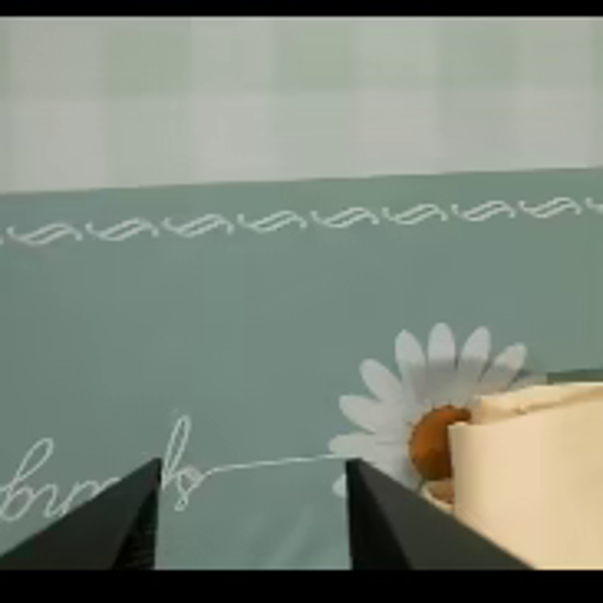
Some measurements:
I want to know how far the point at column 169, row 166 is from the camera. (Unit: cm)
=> The depth is 36.4 cm.
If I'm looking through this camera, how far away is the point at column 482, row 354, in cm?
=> Somewhere near 40.3 cm.
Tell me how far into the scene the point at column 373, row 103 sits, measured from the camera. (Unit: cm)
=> Looks like 38.4 cm.
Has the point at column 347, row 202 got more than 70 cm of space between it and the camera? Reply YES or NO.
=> NO
